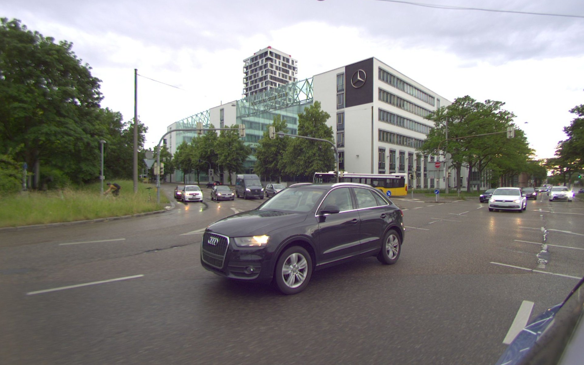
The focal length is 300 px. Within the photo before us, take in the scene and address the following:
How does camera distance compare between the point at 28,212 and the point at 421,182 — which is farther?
the point at 421,182

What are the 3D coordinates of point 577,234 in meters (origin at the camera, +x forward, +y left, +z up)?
(9.48, -8.78, -1.53)

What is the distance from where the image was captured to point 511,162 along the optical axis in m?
57.7

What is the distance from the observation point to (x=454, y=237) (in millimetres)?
9078

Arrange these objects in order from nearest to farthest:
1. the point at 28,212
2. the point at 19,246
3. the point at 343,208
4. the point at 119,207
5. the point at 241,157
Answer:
the point at 343,208 < the point at 19,246 < the point at 28,212 < the point at 119,207 < the point at 241,157

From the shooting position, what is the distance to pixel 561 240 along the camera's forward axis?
844 centimetres

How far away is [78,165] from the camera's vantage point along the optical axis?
23.5m

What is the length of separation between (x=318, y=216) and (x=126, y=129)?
163 ft

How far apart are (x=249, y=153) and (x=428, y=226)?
59.8 meters

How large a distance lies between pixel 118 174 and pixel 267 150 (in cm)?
2399

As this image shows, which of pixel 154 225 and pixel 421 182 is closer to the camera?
pixel 154 225

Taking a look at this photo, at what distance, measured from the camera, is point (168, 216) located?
15489mm

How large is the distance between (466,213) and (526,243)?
9.24 metres

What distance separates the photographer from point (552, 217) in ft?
46.7

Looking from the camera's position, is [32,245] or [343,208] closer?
[343,208]

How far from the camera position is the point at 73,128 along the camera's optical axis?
22.7 metres

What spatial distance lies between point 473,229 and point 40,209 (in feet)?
53.5

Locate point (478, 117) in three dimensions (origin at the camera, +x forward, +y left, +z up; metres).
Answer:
(44.55, -27.15, 9.08)

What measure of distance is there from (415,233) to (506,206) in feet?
38.2

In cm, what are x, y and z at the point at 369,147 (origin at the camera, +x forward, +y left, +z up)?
(5177, -1315, 574)

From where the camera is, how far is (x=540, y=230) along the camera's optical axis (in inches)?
410

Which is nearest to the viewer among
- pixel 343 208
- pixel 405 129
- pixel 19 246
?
pixel 343 208

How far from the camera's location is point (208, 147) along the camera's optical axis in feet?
240
